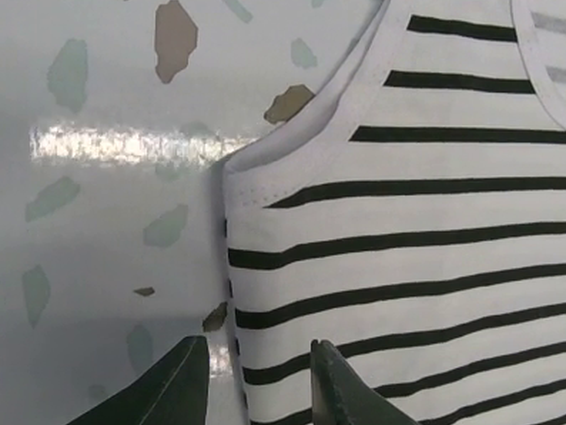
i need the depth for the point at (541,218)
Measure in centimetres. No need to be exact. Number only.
23
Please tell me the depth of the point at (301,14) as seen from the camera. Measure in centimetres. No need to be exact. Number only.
17
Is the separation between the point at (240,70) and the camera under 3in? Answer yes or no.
No
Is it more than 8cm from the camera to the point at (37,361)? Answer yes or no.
Yes
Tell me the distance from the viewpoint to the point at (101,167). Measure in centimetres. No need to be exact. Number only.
14
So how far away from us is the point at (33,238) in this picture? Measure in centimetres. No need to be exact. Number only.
14
